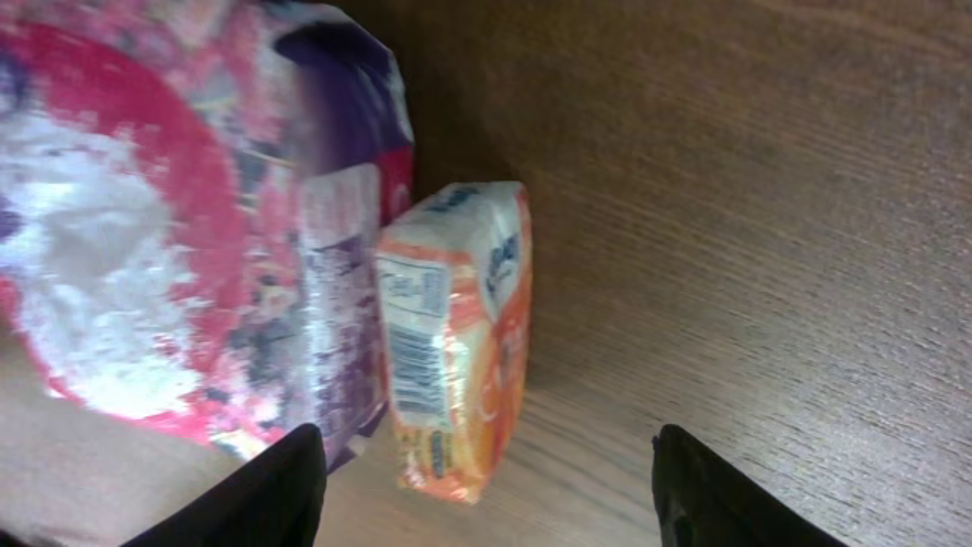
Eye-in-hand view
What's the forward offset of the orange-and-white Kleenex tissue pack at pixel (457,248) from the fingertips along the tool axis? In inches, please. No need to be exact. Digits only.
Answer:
1
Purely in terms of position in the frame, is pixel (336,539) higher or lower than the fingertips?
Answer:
lower
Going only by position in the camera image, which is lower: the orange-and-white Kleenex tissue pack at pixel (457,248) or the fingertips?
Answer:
the fingertips
